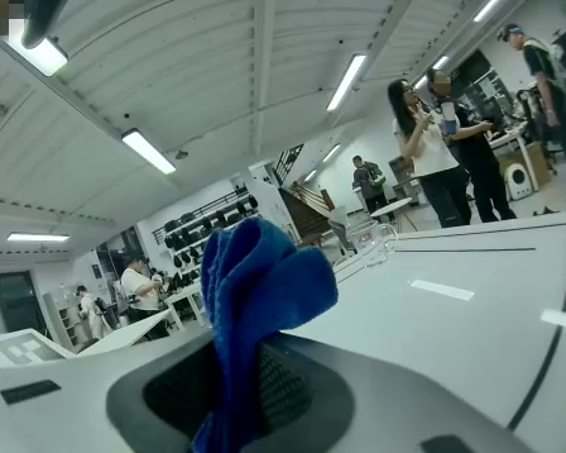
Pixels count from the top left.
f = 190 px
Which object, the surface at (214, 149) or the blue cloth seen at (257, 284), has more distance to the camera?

The surface at (214, 149).

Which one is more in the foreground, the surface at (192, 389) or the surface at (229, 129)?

The surface at (192, 389).

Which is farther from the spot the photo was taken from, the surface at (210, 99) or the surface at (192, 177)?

The surface at (192, 177).

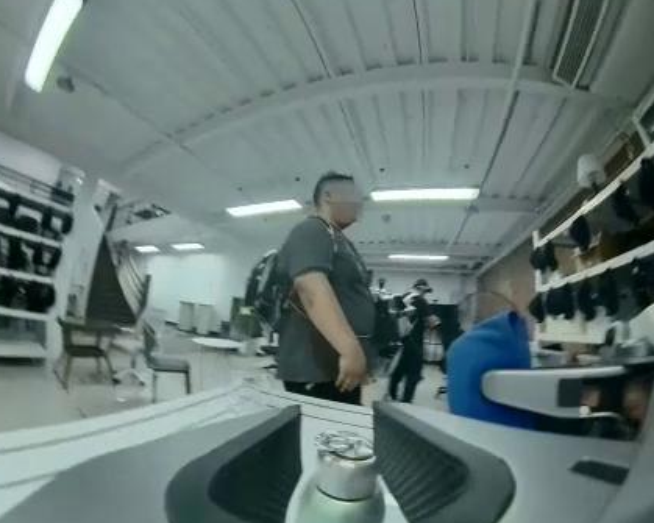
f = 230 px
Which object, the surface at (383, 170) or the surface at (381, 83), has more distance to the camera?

The surface at (383, 170).

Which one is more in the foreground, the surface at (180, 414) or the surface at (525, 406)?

The surface at (525, 406).

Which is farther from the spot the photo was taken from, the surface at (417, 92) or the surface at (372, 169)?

The surface at (372, 169).

